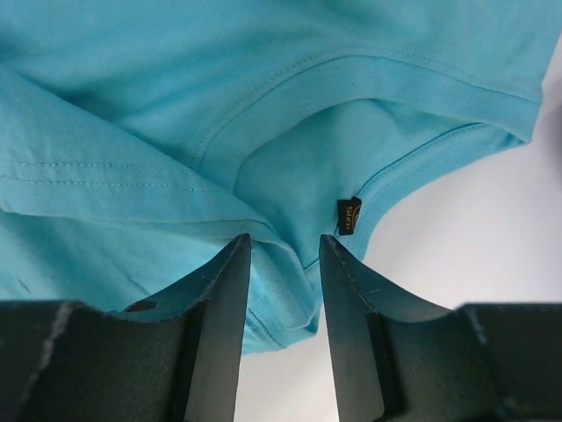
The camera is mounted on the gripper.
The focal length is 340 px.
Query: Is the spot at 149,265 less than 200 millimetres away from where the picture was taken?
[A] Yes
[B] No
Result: [A] Yes
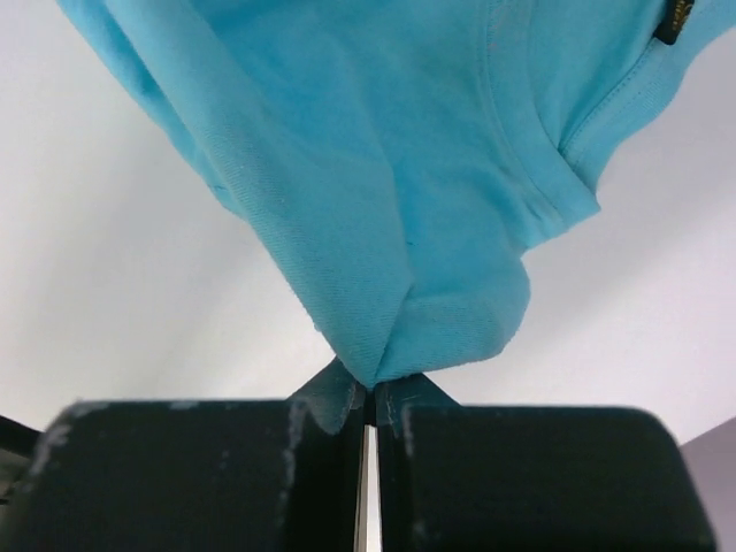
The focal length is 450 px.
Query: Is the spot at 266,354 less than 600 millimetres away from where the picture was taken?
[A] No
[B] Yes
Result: [B] Yes
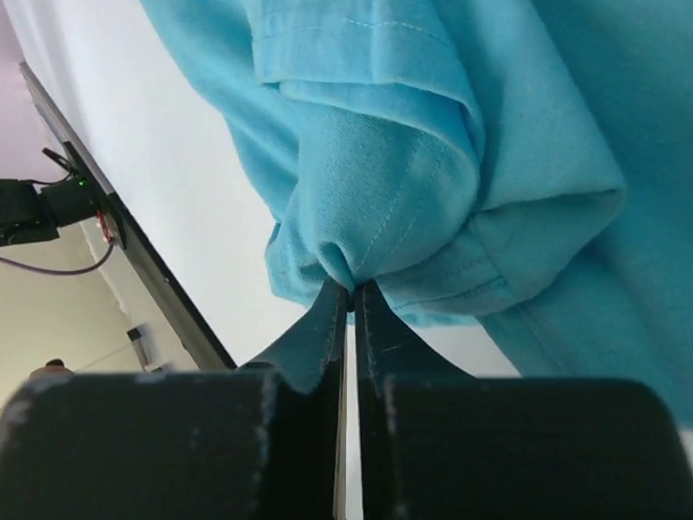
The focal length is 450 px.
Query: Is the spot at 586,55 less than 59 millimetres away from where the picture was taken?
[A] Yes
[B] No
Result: [B] No
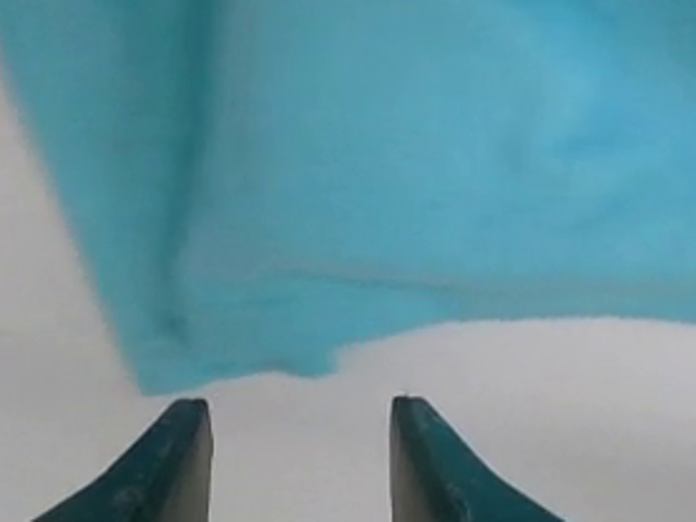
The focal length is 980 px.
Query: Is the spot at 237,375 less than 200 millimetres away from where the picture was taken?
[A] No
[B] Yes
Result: [A] No
